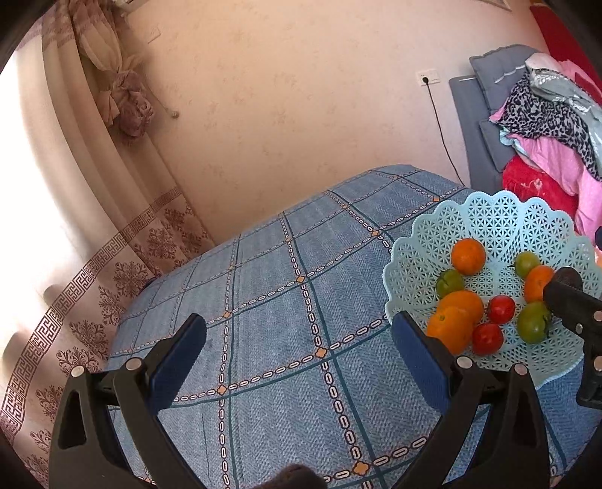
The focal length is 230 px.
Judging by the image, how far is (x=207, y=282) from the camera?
43.7 cm

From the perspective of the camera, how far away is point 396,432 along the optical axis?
4.88 inches

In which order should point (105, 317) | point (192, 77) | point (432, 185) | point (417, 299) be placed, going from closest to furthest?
point (417, 299) → point (432, 185) → point (105, 317) → point (192, 77)

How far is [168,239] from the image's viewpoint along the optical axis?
0.795 m

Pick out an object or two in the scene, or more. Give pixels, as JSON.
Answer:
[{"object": "curtain", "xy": [94, 225]}, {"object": "basket", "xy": [500, 222]}]

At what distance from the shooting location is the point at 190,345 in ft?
0.299

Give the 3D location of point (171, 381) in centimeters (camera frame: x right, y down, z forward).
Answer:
(-4.9, 5.2, 6.9)

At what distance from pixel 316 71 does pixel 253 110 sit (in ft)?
1.235

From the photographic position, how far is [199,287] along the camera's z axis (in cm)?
43.0

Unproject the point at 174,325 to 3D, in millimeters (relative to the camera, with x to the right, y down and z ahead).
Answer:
(-224, 139, 358)

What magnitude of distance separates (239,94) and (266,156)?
0.353 m

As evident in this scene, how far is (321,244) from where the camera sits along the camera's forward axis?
37.6cm

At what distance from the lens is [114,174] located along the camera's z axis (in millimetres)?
605

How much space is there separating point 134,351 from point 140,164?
94.1 centimetres

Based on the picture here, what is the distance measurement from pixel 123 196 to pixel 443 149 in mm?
1670

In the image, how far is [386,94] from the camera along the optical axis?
3.206 ft

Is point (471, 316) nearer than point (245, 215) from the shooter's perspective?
Yes

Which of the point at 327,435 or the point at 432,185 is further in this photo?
the point at 432,185
